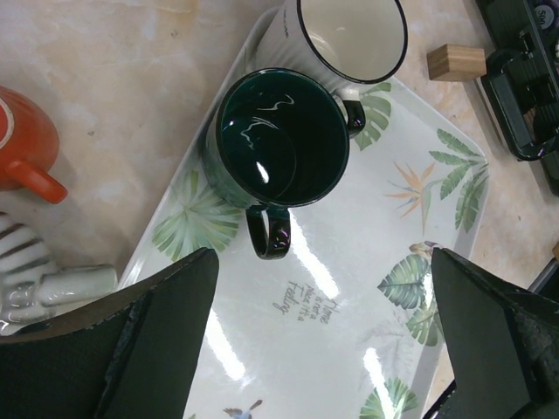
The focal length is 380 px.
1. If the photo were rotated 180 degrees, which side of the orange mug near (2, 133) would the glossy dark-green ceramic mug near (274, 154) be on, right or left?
left
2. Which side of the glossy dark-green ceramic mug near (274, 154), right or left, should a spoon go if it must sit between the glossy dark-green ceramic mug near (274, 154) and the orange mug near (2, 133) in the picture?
left
